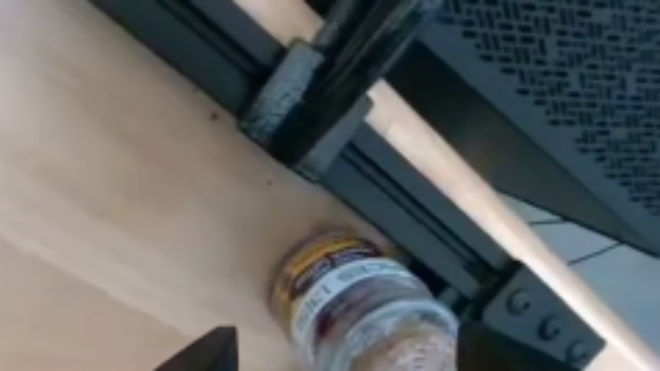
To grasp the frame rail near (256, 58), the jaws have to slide left.
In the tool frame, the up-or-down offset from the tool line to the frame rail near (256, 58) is 5.5 cm up.
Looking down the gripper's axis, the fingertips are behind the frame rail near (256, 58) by 3.5 cm.
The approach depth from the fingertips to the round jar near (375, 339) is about 1.7 cm.
